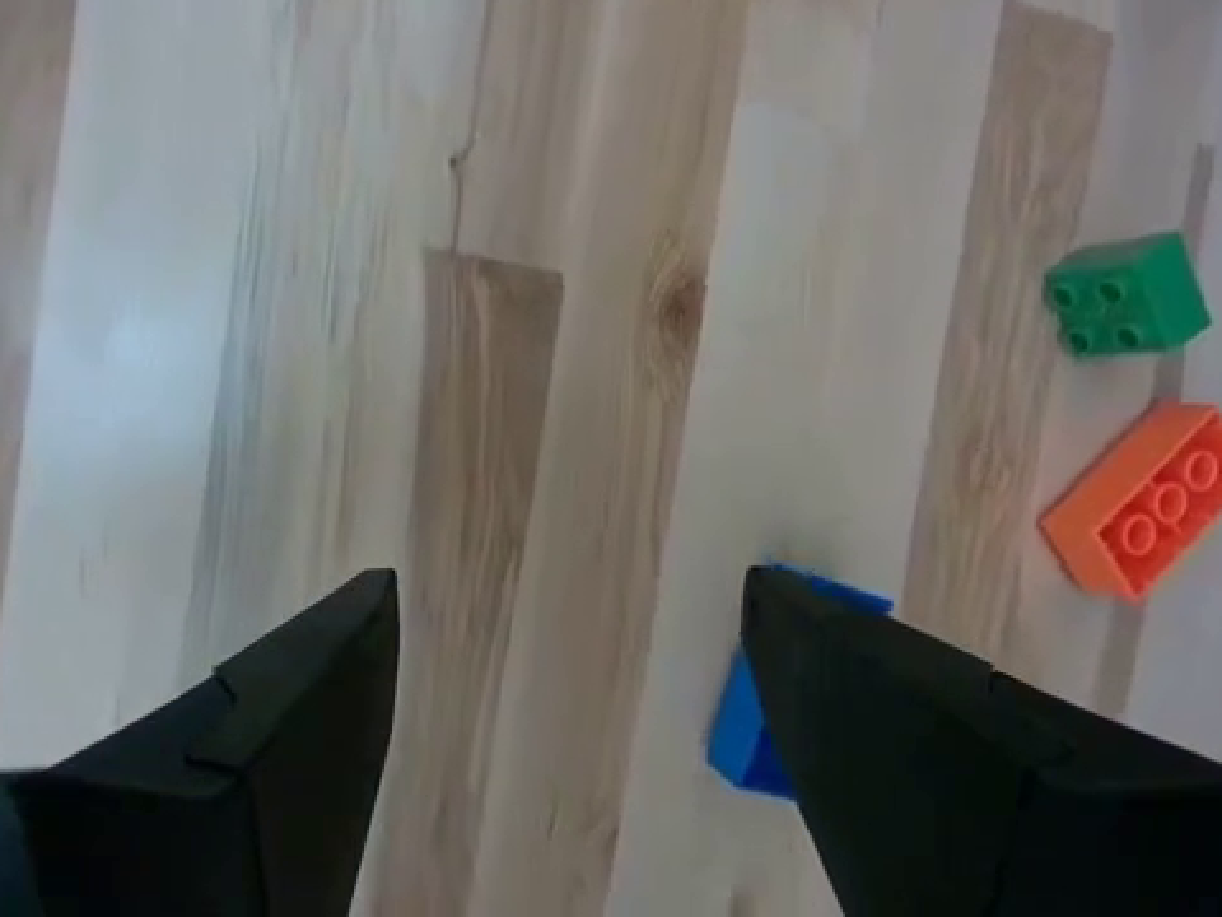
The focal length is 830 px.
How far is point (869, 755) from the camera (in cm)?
7.7
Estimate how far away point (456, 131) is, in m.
0.219
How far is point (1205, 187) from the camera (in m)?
0.285
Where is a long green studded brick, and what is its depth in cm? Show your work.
Pixel: (1123, 294)
Endpoints: (1115, 244), (1135, 352)
Apparent size = sqrt((1135 - 1115)**2 + (352 - 244)**2) = 110 px
Actual size ~ 3.4 cm
Distance = focal length * actual size / apparent size = 830 * 3.4 / 110 = 25.7 cm
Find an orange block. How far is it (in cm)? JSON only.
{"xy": [1162, 485], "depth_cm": 26.1}
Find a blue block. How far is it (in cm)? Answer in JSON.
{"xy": [744, 760], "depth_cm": 23.3}
